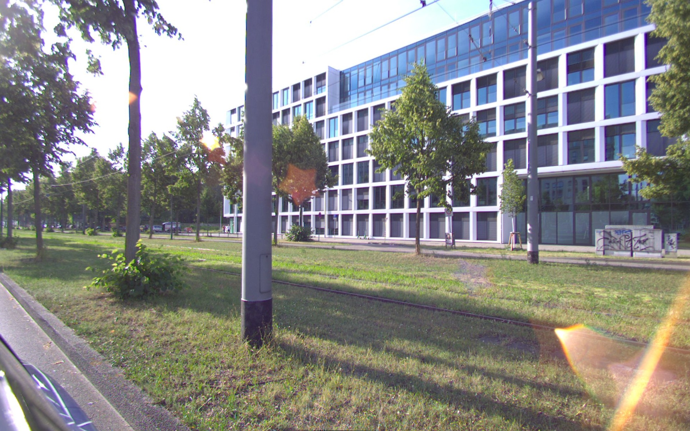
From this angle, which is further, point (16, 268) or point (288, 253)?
point (288, 253)

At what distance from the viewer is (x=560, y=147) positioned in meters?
31.9

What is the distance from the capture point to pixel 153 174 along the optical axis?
3527 centimetres

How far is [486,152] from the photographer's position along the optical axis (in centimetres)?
1249

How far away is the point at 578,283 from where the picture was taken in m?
8.45

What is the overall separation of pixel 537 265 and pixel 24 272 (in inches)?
600

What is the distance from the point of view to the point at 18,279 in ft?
27.1

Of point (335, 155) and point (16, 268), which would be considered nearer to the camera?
point (16, 268)

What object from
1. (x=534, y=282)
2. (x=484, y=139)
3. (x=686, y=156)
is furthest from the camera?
(x=686, y=156)

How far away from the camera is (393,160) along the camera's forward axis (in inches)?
588

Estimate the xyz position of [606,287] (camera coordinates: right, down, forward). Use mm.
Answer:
(5870, 1555, 7884)

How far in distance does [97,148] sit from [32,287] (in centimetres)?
5087

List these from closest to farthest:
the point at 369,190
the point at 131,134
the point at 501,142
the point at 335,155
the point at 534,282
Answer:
the point at 131,134, the point at 534,282, the point at 501,142, the point at 369,190, the point at 335,155

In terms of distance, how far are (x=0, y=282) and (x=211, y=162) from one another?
1975cm

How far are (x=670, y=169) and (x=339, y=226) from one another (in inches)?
1427

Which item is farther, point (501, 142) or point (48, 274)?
point (501, 142)

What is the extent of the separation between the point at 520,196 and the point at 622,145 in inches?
561

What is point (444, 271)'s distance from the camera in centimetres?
1076

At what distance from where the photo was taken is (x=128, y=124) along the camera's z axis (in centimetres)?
642

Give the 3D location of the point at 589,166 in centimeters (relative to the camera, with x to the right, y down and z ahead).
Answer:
(2116, -394, 3043)

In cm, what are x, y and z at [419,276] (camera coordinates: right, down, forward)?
(220, 166, 993)

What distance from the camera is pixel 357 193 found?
158 feet

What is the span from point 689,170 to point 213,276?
20.6 meters
